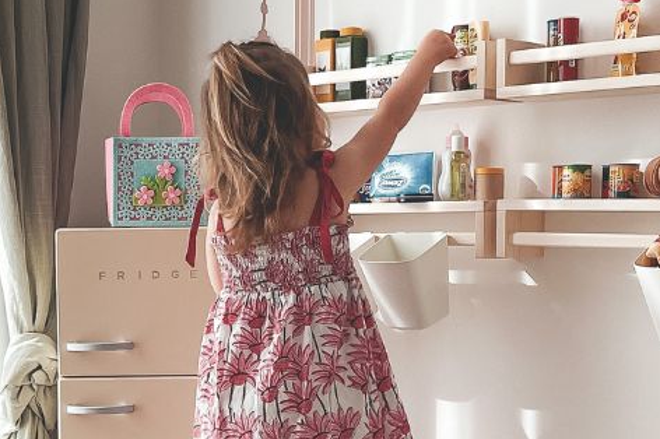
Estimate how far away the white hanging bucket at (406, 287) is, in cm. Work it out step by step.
Edges: (401, 233), (401, 331)
True size ≈ 20.1 cm
Size in pixels = 331 − 233 = 98 px
Focal length ≈ 1470 px
Depth = focal length × true size ÷ size in pixels = 1470 × 20.1 ÷ 98 = 301.5 cm
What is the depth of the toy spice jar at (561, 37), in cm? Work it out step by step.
Edges: (563, 17), (563, 82)
True size ≈ 12.8 cm
Size in pixels = 82 − 17 = 65 px
Depth = focal length × true size ÷ size in pixels = 1470 × 12.8 ÷ 65 = 289.5 cm
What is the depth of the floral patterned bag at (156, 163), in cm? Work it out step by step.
Edges: (150, 83), (153, 227)
True size ≈ 33.3 cm
Size in pixels = √((153 − 150)² + (227 − 83)²) = 144 px
Depth = focal length × true size ÷ size in pixels = 1470 × 33.3 ÷ 144 = 339.9 cm
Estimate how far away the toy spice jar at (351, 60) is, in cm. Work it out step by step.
Edges: (351, 26), (351, 99)
True size ≈ 16.5 cm
Size in pixels = 99 − 26 = 73 px
Depth = focal length × true size ÷ size in pixels = 1470 × 16.5 ÷ 73 = 332.3 cm
